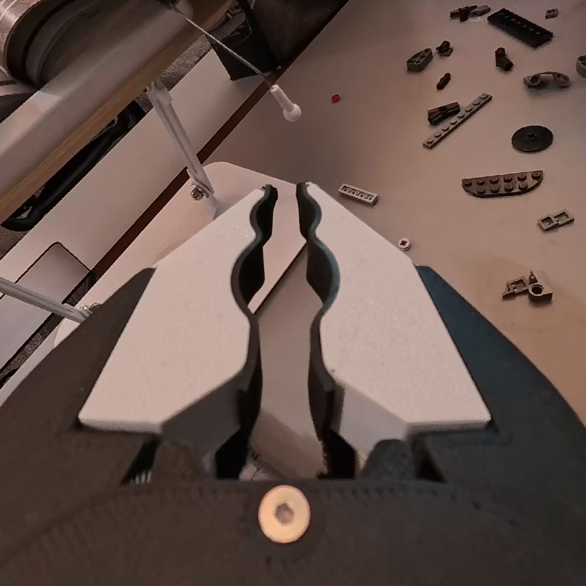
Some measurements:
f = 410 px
Which object has the greater depth, the grey table located at (471, 373) or the black dish located at (532, 139)? Answer in a sentence. When the grey table located at (471, 373) and the black dish located at (532, 139) are compared by camera distance, the farther is the black dish.
Does the dark half-round studded plate located at (502, 184) or the small light grey plate located at (358, 194) sit farther from the camera? Answer in a sentence. Seen from the camera, of the dark half-round studded plate located at (502, 184) and the small light grey plate located at (358, 194) the further one is the small light grey plate.
Which has the lower depth value, the long grey strip located at (457, 120) or pixel (492, 240)? Answer in a sentence. Of the long grey strip located at (457, 120) and pixel (492, 240), the camera is closer to pixel (492, 240).
Pixel (367, 581) vs pixel (113, 28): is the first one farther from the camera? Return a boolean. False
Verify: pixel (316, 225) has smaller depth from the camera than pixel (407, 400). Return a boolean. False
